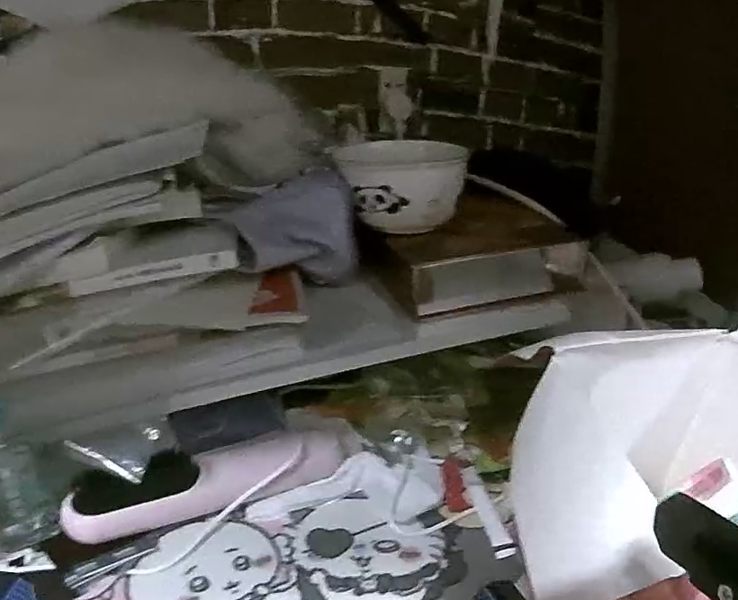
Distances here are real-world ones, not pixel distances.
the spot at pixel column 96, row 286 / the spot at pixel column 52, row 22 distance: 38.0 centimetres
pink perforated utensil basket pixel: no pink perforated utensil basket visible
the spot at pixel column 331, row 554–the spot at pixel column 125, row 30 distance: 49.5 centimetres
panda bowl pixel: column 400, row 184
